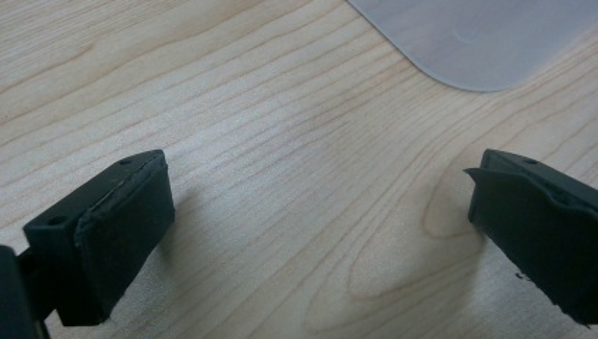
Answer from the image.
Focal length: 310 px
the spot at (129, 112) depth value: 4 in.
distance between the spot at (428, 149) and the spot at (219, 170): 3 in.
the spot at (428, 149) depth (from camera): 4 in.
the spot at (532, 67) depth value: 5 in.
